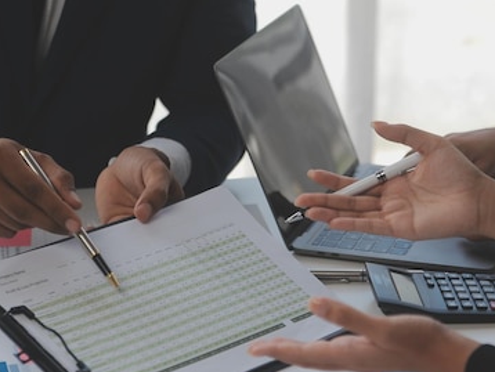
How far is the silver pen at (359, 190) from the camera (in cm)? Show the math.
Edges: (286, 223), (421, 155)
Actual span across the line of sight ≈ 20.1 cm
Span in the image = √((421 − 286)² + (223 − 155)²) = 151 px
Focal length ≈ 1030 px
Distance = focal length × actual span / span in the image = 1030 × 20.1 / 151 = 137.1 cm
